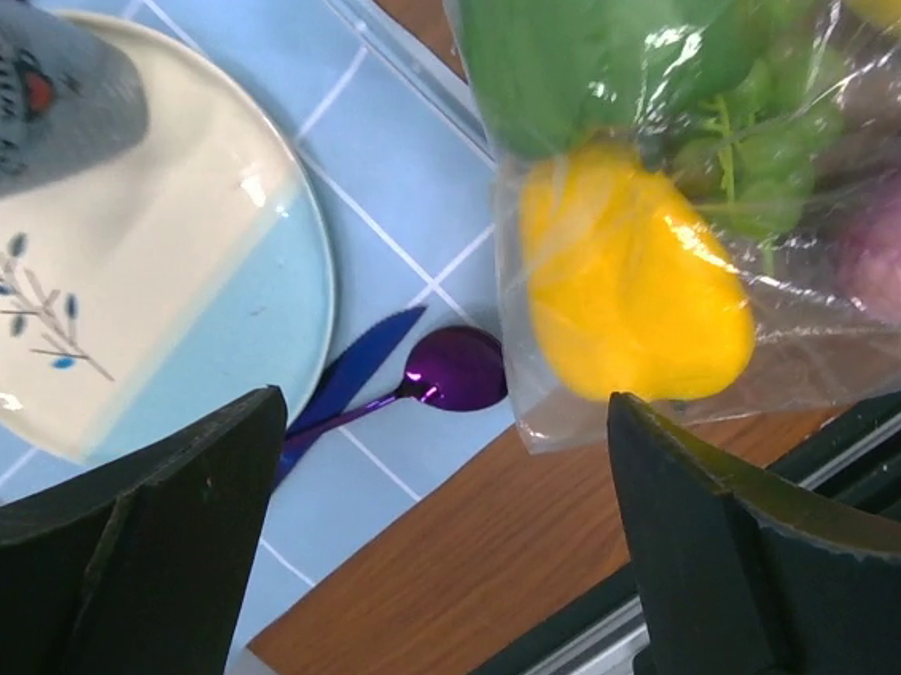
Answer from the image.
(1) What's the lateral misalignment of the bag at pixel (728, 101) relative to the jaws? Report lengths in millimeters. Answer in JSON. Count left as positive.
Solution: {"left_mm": -75}
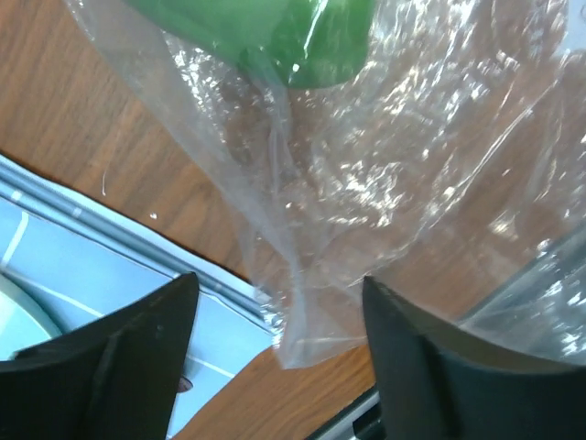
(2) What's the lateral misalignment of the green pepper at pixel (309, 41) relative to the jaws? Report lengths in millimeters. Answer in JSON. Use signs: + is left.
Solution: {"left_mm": -13}
